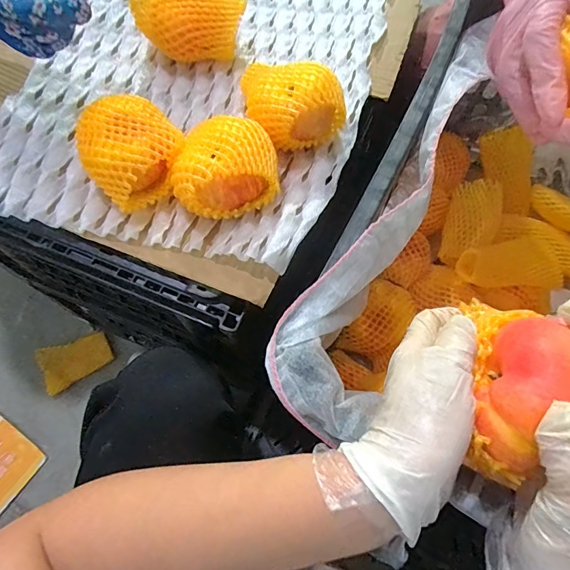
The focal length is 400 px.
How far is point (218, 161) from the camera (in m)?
0.326
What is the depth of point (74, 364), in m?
0.761
